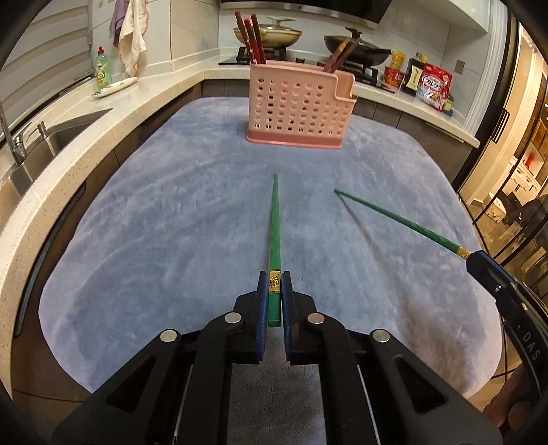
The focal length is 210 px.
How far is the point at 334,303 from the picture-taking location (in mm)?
194

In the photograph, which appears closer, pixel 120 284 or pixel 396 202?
pixel 120 284

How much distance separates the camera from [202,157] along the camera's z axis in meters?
0.317

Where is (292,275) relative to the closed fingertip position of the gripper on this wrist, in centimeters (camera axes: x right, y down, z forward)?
(1.9, 2.0, 7.9)

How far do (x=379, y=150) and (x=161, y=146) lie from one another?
0.450 meters

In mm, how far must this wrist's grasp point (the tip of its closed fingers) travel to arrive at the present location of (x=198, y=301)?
97

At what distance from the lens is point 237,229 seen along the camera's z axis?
0.237 meters

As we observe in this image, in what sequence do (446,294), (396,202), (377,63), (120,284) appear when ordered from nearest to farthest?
(120,284) < (446,294) < (396,202) < (377,63)

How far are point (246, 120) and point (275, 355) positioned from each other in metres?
0.431

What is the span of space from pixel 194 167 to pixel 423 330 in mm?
381

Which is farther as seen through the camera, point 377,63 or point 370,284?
point 377,63

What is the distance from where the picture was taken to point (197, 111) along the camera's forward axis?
0.444 metres

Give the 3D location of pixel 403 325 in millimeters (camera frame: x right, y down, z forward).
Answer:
(141, 114, 180)

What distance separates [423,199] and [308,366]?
34.1cm

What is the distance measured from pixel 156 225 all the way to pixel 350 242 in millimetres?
238

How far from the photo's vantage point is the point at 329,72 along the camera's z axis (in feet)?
0.920

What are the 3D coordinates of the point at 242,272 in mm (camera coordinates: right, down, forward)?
(-32, 51, 205)

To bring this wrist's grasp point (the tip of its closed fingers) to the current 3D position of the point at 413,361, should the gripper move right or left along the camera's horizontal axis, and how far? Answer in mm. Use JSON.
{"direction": "right", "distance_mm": 44}

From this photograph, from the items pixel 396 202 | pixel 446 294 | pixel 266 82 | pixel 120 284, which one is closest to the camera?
pixel 120 284

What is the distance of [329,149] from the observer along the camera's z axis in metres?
0.374

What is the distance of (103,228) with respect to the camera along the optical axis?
21.1cm

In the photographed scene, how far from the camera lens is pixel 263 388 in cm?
13.8

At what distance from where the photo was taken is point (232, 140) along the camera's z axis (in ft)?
1.174

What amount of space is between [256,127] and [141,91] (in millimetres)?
428

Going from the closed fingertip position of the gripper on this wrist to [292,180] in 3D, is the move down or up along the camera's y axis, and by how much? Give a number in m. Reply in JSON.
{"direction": "up", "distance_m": 0.095}

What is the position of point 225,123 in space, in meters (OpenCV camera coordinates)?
(-0.105, -0.210, 0.403)

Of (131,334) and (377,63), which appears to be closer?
(131,334)
